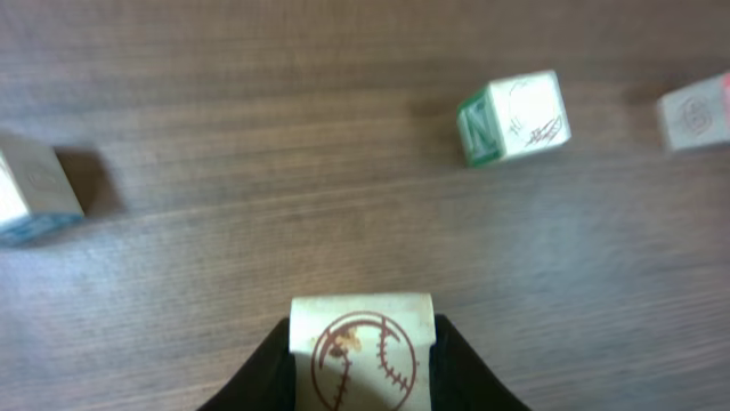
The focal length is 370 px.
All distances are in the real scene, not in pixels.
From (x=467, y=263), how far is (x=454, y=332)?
9.6cm

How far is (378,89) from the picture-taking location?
17.0cm

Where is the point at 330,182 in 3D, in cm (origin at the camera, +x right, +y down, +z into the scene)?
(-1.6, -1.1, 16.3)

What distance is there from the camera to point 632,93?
0.195 meters

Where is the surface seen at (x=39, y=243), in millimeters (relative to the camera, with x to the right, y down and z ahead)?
(-126, 14, 141)

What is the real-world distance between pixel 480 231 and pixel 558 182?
0.049 meters

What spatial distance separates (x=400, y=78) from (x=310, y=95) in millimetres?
43

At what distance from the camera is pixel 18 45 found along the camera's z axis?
0.144m

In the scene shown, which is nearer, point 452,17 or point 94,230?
point 94,230

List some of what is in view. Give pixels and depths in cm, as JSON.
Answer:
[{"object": "baseball cube", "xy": [362, 354], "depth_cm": 7.5}]

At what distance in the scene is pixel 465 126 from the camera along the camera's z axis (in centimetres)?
16.6

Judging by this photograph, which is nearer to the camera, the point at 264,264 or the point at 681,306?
the point at 264,264

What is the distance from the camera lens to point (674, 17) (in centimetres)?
20.3

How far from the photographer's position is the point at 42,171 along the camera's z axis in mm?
128

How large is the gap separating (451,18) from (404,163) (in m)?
0.076

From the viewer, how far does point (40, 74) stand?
14.5 centimetres

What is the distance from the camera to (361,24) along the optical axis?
6.69 inches
